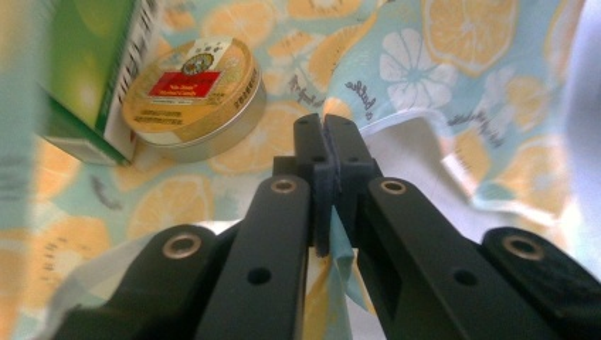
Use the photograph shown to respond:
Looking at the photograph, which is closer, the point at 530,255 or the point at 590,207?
the point at 530,255

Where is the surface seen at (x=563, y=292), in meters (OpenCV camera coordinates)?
(0.045, 0.021, 0.052)

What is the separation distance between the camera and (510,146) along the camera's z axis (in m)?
0.18

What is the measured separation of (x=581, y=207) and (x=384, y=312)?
18.6cm

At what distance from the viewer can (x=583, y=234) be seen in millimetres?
175

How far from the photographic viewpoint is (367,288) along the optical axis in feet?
0.27

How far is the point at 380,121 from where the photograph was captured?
15.3 centimetres

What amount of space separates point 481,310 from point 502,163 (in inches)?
6.58

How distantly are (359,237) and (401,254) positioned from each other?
27mm

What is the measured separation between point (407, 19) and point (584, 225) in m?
0.16

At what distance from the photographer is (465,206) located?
183mm

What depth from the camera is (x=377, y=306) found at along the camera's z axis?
0.08m

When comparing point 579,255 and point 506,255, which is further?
point 579,255

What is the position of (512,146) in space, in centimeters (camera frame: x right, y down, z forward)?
(12.7, -1.4, 18.3)

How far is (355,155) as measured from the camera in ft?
0.31

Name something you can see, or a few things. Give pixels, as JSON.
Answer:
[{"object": "green box", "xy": [85, 70]}, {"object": "film", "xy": [340, 267]}, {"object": "round gold tin", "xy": [192, 97]}]

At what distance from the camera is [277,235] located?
0.211ft

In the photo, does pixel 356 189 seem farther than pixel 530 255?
Yes
